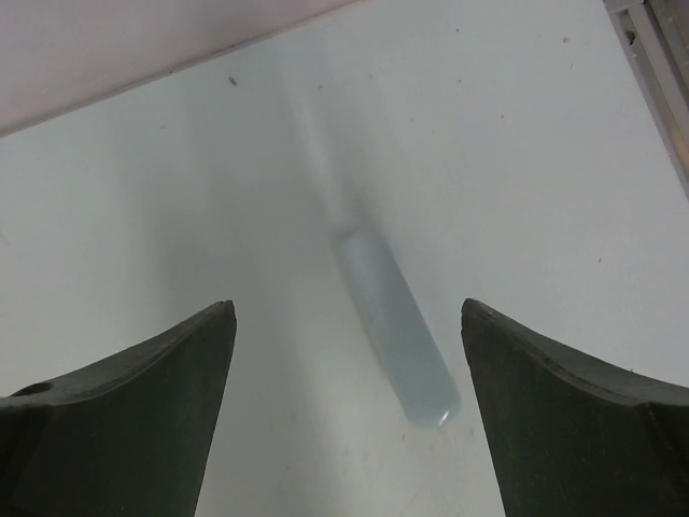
Prompt: I'd like to know which is nearer the camera: the surface at (123, 293) or the surface at (87, 452).
Response: The surface at (87, 452)

Prompt: Point to a pale bluish tube, then give the depth in millimetres.
Response: (393, 324), 240 millimeters

